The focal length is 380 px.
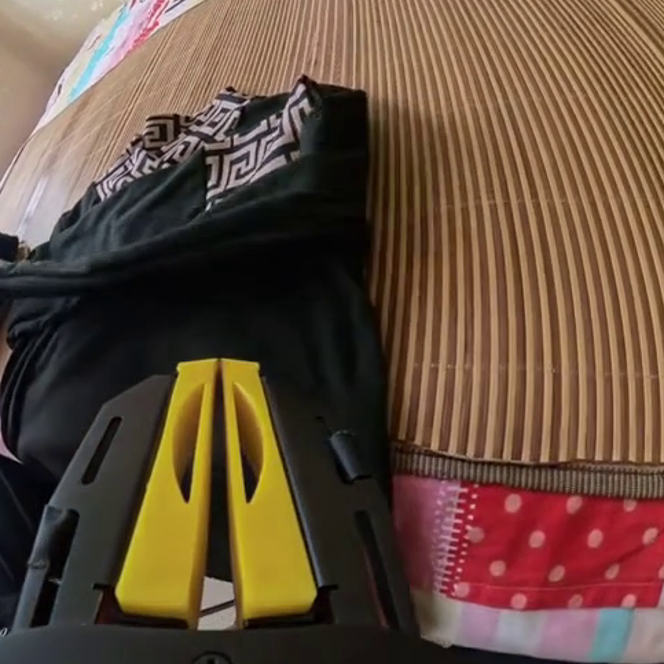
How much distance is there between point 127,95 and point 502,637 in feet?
2.986

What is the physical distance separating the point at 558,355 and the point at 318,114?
0.726ft

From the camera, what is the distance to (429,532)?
0.603 ft

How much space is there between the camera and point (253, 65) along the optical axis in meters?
0.440

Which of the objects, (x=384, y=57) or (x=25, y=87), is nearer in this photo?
(x=384, y=57)

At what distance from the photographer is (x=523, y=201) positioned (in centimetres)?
22.8

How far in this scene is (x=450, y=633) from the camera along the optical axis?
17.0 centimetres

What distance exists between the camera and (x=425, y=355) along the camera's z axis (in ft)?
0.705

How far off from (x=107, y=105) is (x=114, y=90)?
7.1 centimetres

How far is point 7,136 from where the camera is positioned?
4.102ft

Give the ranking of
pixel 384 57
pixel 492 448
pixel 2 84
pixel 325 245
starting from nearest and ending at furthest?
pixel 492 448, pixel 325 245, pixel 384 57, pixel 2 84

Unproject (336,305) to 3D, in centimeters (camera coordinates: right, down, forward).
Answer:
(0.3, -1.6, 23.5)

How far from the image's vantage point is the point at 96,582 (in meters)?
0.047

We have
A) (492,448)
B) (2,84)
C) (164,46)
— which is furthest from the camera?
(2,84)

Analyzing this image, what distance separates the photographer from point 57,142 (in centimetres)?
77.4

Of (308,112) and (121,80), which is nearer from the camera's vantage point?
(308,112)

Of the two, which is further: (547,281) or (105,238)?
(105,238)

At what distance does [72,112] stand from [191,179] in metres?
0.895

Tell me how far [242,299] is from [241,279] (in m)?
0.014

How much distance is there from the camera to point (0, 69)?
3.936 ft

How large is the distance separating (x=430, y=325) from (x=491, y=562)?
129mm

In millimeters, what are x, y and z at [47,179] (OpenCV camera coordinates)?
(-609, -373, 675)

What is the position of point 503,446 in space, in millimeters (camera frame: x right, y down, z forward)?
(87, 52, 180)
